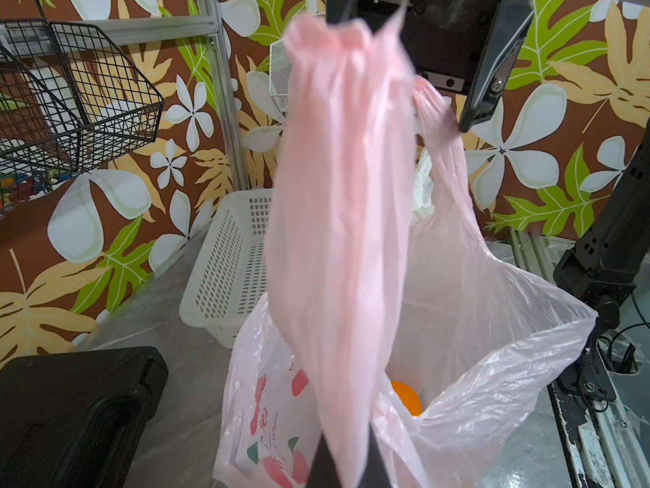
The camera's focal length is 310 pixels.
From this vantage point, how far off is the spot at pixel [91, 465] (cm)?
It's about 35.4 cm away.
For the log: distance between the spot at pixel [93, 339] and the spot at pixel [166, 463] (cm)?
My estimate is 27.5 cm.
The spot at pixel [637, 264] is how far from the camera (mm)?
Estimated at 386 mm.
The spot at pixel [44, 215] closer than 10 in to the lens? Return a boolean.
False
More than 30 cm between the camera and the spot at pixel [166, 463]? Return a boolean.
True
